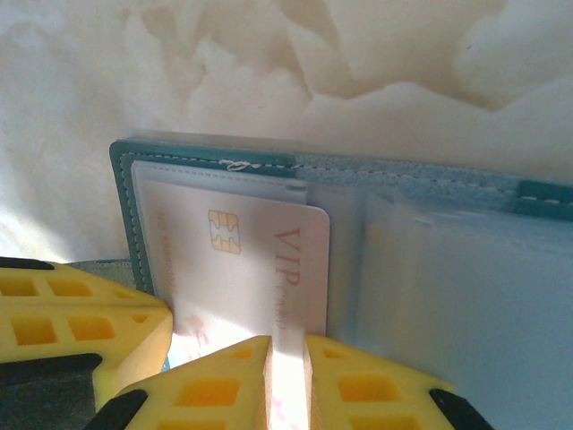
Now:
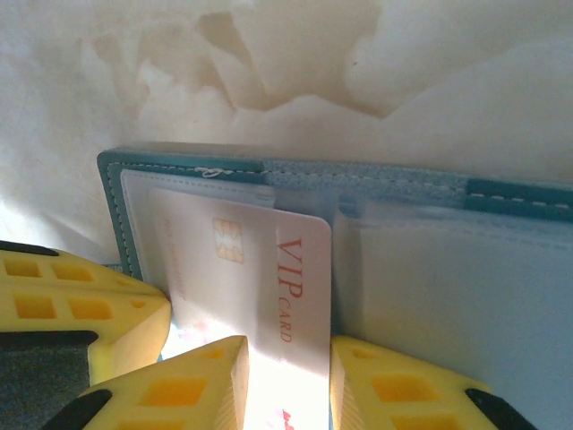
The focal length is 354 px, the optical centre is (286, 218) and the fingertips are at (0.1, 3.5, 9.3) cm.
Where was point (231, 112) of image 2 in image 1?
[305, 98]
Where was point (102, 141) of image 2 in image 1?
[142, 127]
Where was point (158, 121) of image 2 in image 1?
[214, 106]
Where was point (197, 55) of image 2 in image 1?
[271, 32]
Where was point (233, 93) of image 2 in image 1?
[310, 77]
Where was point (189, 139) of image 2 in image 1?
[247, 127]
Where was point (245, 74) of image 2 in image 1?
[329, 55]
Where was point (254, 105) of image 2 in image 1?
[335, 91]
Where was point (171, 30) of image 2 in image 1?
[242, 2]
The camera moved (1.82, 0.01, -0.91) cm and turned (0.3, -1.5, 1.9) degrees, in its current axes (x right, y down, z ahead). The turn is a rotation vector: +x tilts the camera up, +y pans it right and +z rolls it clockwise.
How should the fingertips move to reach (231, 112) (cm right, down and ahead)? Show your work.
Same point in image 1: (305, 98)
Lens distortion: small
Corrected for the turn = (305, 98) rotated by (-0.3, 1.5, -1.9) degrees = (310, 99)
Parallax in x = 310 - 231 = 79 px
Pixels from centre = 310 - 286 = 24 px
Depth = (focal length * move right - pixels from centre * move ahead) / parallax = (354 * 1.82 - 24 * (-0.91)) / 79 = (644.28 - (-21.84)) / 79 = 666.12 / 79 = 8.4 cm
Right of the camera = (x - centre x) * depth / focal length = (231 - 286) * 8.4 / 354 = -1.3 cm
Down from the camera = (y - centre y) * depth / focal length = (112 - 218) * 8.4 / 354 = -2.5 cm
From the fingertips = (right, down, depth) - fingertips = (-1.3, -2.5, 8.4) - (0.1, 3.5, 9.3) = (-1.4, -6.0, -0.9) cm
Would closing now pinch that exact spot? no
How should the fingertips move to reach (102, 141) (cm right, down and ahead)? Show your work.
Same point in image 1: (142, 127)
Lens distortion: small
Corrected for the turn = (142, 127) rotated by (-0.3, 1.5, -1.9) degrees = (150, 135)
Parallax in x = 150 - 102 = 48 px
Pixels from centre = 150 - 286 = -136 px
Depth = (focal length * move right - pixels from centre * move ahead) / parallax = (354 * 1.82 - (-136) * (-0.91)) / 48 = (644.28 - 123.76) / 48 = 520.52 / 48 = 10.8 cm
Right of the camera = (x - centre x) * depth / focal length = (102 - 286) * 10.8 / 354 = -5.6 cm
Down from the camera = (y - centre y) * depth / focal length = (141 - 218) * 10.8 / 354 = -2.3 cm
From the fingertips = (right, down, depth) - fingertips = (-5.6, -2.3, 10.8) - (0.1, 3.5, 9.3) = (-5.7, -5.8, 1.5) cm
Would closing now pinch that exact spot? no
